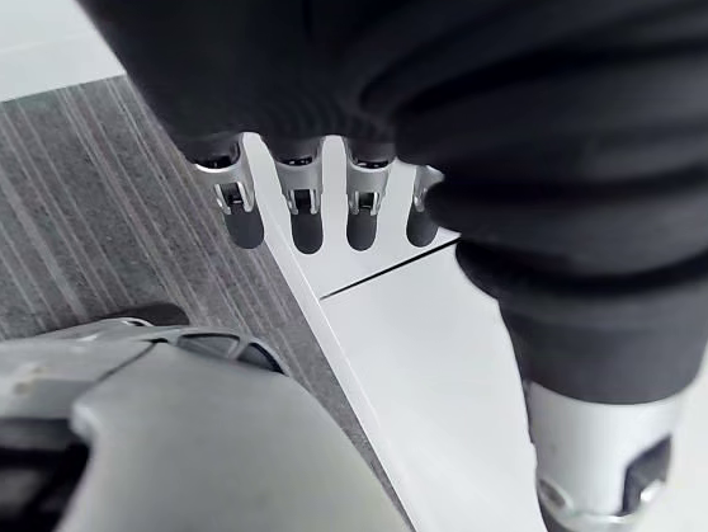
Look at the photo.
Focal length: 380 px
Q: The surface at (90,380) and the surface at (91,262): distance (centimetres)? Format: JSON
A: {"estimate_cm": 46.8}
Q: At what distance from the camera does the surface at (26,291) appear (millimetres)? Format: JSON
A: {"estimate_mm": 481}
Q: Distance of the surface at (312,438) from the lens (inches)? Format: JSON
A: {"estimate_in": 3.5}
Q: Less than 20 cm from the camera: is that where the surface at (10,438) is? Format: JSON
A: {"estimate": true}
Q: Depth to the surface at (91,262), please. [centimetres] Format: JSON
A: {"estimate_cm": 50.6}
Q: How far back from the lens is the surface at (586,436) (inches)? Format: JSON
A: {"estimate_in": 2.4}
